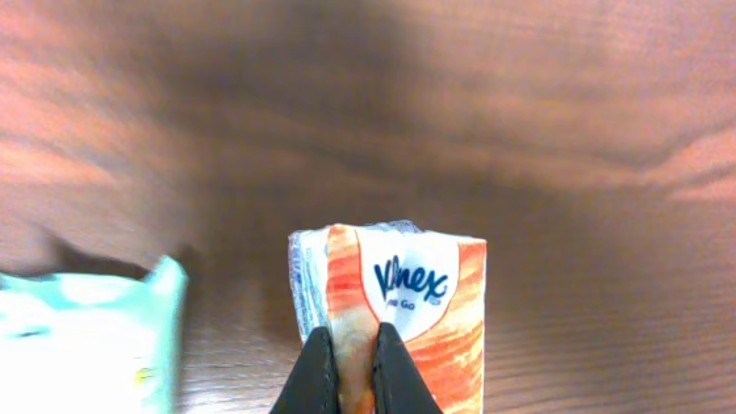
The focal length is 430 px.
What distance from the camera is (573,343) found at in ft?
0.616

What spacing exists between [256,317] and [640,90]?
0.218m

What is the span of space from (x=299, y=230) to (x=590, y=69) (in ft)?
0.546

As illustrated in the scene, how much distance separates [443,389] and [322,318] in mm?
36

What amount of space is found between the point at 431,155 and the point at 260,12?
8.9cm

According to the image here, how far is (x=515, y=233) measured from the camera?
18.7 cm

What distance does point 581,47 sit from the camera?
0.707ft

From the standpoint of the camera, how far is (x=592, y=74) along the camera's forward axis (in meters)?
0.215

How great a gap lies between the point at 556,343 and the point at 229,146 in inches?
6.17

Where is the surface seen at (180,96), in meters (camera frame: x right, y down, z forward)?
(-0.067, -0.040, 0.150)

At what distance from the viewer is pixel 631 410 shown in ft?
0.630

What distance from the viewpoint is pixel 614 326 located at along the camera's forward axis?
196mm

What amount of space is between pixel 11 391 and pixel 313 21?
0.163 m

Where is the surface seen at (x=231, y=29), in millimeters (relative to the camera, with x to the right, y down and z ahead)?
(-52, -68, 160)

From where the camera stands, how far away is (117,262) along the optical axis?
13.5 cm

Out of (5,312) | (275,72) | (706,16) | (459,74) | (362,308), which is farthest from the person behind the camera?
(706,16)

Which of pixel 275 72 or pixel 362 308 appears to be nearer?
pixel 362 308

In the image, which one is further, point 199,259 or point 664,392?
point 664,392

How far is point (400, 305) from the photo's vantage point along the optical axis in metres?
0.095

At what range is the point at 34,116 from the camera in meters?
0.134

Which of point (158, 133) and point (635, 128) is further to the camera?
point (635, 128)

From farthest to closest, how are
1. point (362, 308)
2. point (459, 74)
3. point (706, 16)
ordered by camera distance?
point (706, 16) > point (459, 74) > point (362, 308)

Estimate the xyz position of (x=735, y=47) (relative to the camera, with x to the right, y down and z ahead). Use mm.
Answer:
(209, -91, 253)
